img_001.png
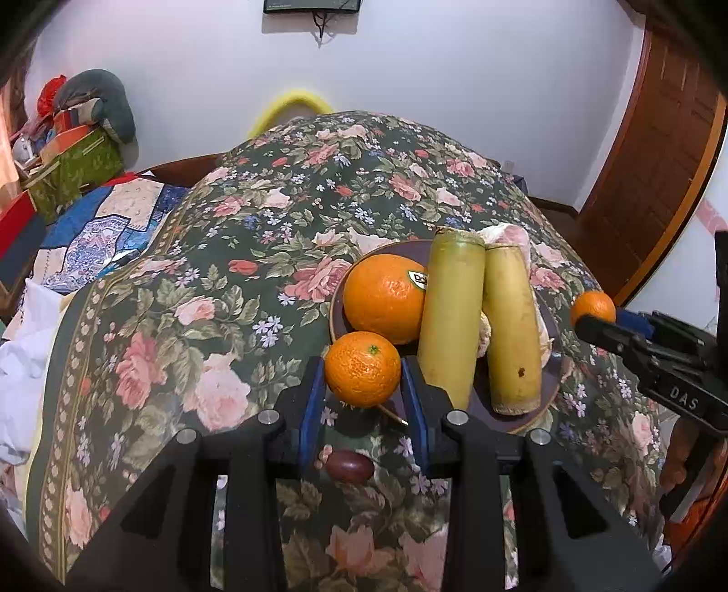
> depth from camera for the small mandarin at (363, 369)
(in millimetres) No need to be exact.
107
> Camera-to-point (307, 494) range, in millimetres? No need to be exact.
125
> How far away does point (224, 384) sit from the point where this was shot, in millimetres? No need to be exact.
153
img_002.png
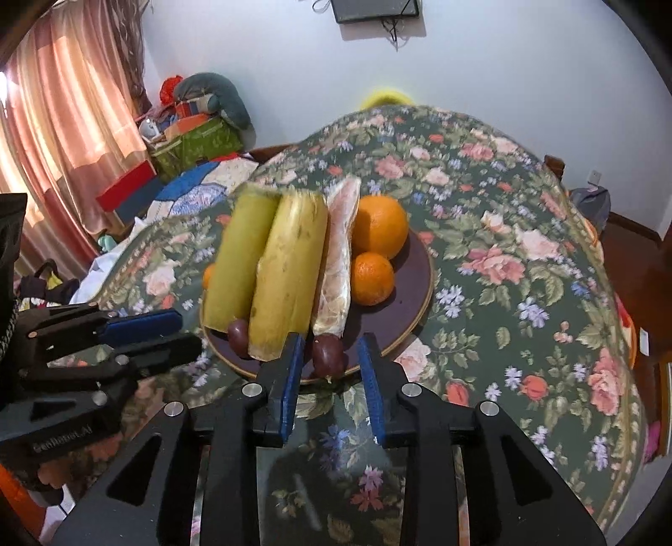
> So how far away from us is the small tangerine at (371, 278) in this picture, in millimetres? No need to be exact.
172
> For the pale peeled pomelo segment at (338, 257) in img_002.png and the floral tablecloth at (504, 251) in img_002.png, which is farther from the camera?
floral tablecloth
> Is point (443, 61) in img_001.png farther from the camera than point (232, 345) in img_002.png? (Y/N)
Y.
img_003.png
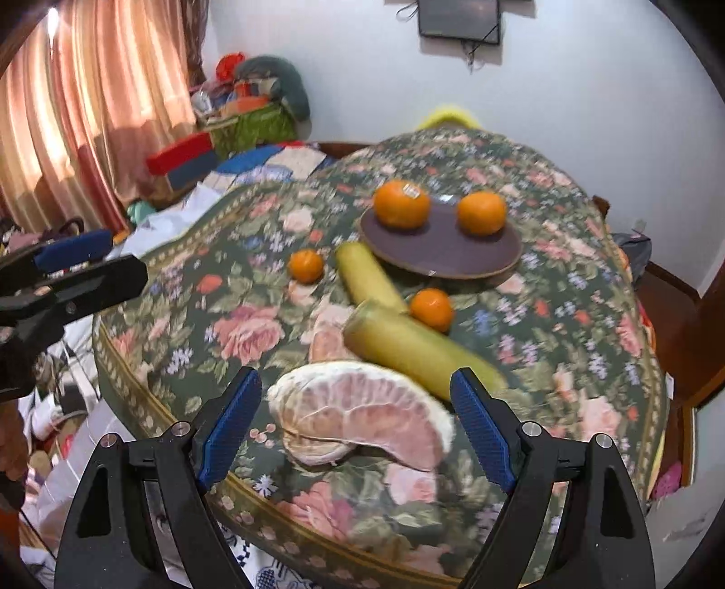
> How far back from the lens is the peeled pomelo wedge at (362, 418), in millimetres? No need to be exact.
149
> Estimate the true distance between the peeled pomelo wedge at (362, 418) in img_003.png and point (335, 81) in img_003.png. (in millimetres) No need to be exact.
1766
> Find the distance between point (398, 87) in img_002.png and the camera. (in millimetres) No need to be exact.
1017
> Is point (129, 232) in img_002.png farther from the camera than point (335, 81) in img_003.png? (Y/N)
N.
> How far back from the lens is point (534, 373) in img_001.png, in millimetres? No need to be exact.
143
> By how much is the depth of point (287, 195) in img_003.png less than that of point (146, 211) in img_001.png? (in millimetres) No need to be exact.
180
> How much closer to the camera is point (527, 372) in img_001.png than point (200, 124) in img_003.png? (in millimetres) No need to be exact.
1181
